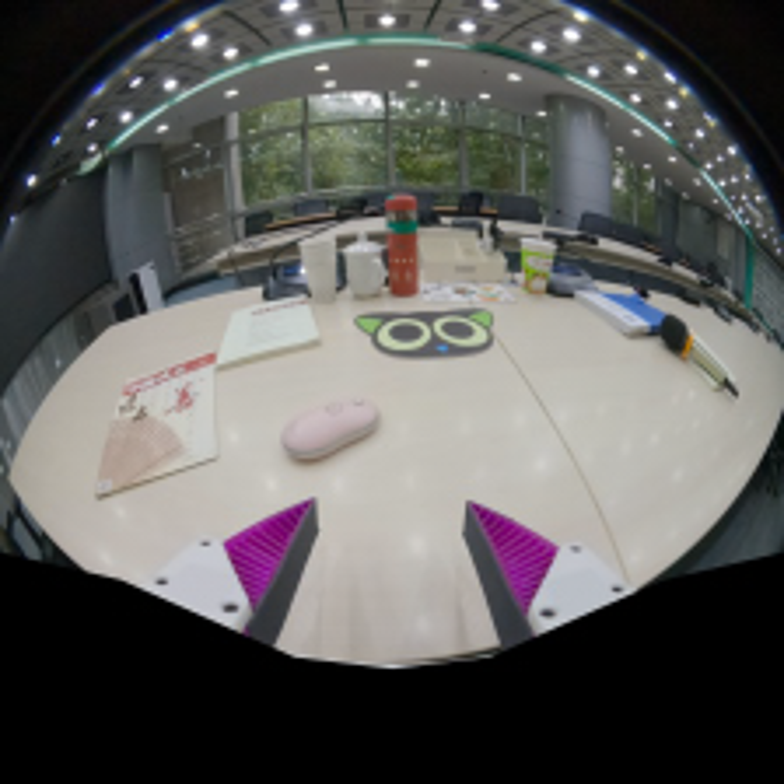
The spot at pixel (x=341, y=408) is 2.8 cm above the table.
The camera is 22.8 cm above the table.
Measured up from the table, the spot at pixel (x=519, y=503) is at 0.0 cm.
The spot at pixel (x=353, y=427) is 1.7 cm above the table.
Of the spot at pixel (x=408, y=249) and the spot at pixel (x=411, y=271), the spot at pixel (x=408, y=249) is higher.
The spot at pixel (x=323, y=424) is 2.6 cm above the table.
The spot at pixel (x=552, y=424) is 0.0 cm above the table.
